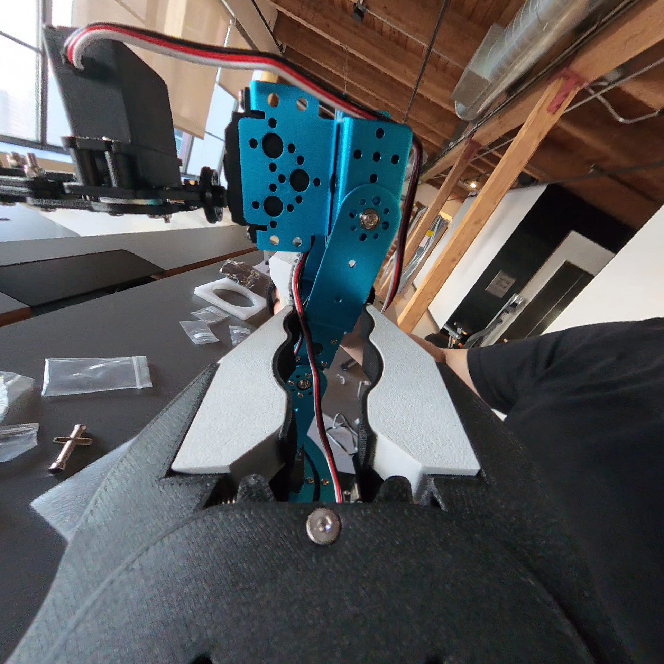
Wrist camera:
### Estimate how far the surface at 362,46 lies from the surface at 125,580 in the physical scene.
roughly 5.89 m

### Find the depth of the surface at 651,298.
Close to 2.24 m.

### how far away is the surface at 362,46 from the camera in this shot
Depth: 4.10 m.

